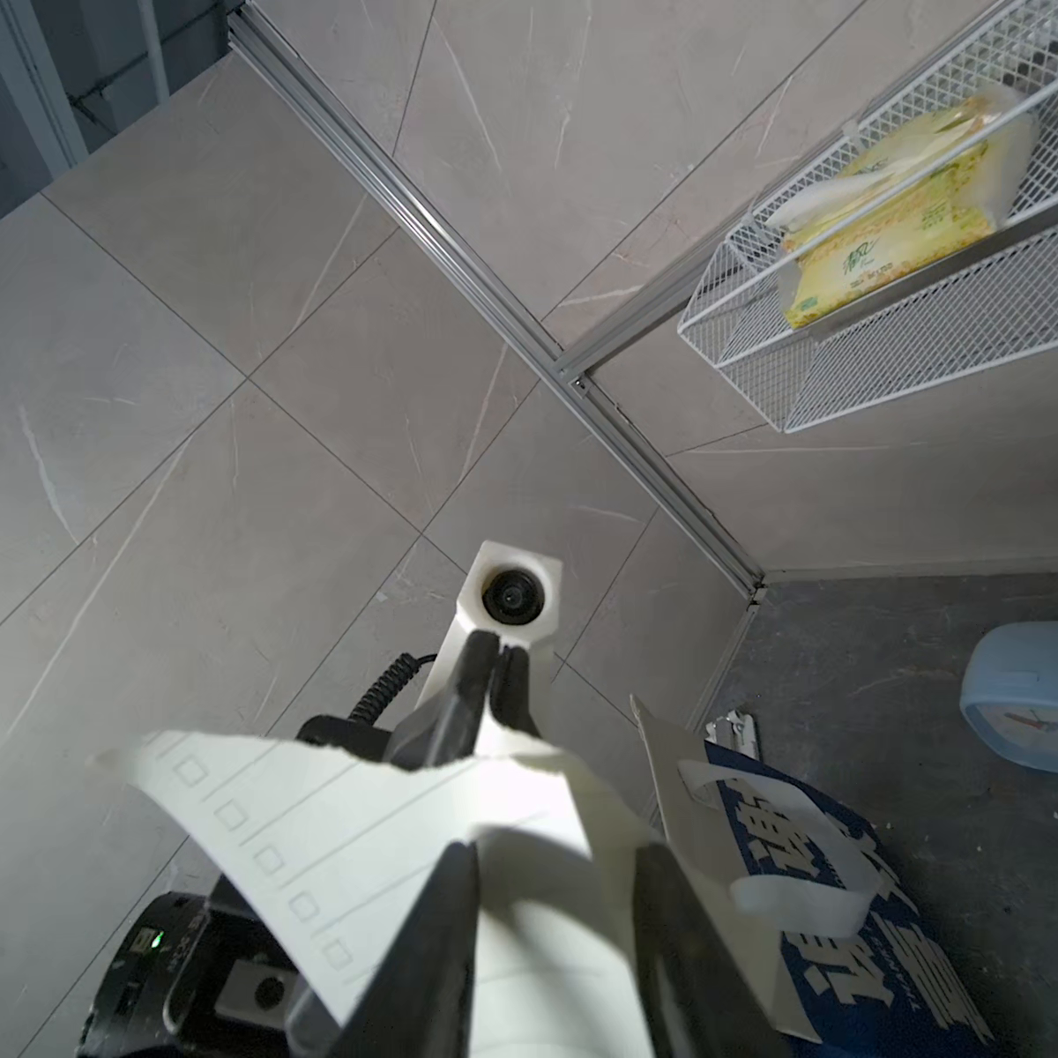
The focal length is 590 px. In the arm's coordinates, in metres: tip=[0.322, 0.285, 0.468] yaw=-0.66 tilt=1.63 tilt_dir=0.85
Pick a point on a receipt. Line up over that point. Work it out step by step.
Receipt: at (333, 825)
Spot straight below the gripper: (566, 868)
Gap right in the picture ≈ -0.019 m
Gap up in the picture ≈ -0.001 m
Picture right, in the arm's axes = (cos(yaw), sin(yaw)) = (cos(-0.66), sin(-0.66)) = (0.790, -0.613)
Picture up, in the arm's axes = (-sin(yaw), cos(yaw)) = (0.613, 0.790)
Move = gap right × picture right + gap up × picture up = -0.019 × (0.790, -0.613) + (-0.001) × (0.613, 0.790) = (-0.016, 0.011) m
Target = tip + move = (0.322, 0.285) + (-0.016, 0.011) = (0.306, 0.296) m
Length of the move = √((-0.016)² + 0.011²) = 0.019 m
Lined up before moving (within 0.02 m)? 0.019 < 0.02, so yes
